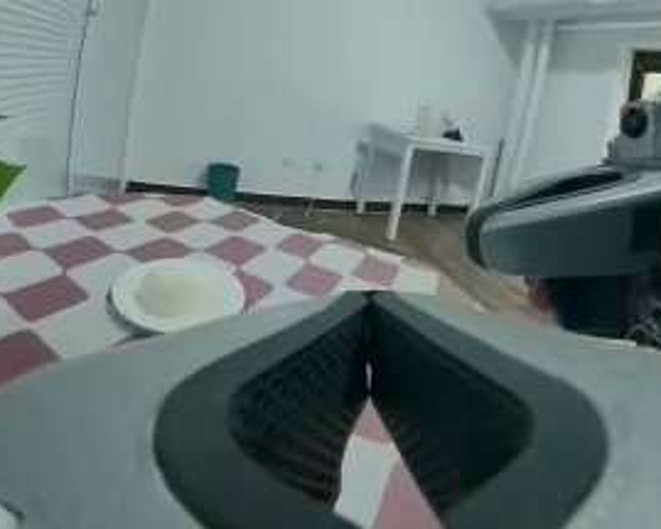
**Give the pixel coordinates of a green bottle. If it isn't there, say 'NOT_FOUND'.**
NOT_FOUND

**How far is the spot at pixel (x=187, y=281) located from the spot at pixel (x=615, y=237)? I need it in meters. A rough figure will do. Leave out the unit.**
0.41

**Can the camera see the plate right now?**
Yes

